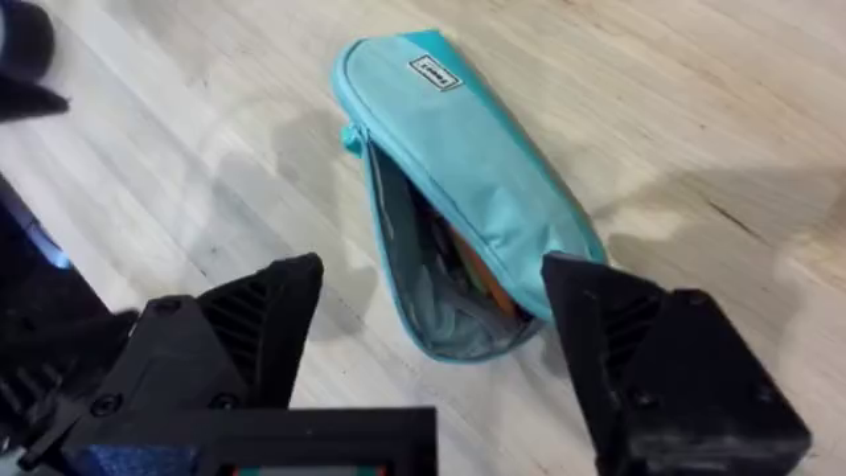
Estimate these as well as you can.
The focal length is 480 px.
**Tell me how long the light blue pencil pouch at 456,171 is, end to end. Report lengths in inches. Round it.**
About 8in.

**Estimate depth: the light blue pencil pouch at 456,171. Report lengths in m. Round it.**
About 0.27m.

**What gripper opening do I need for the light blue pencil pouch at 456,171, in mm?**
About 115mm.

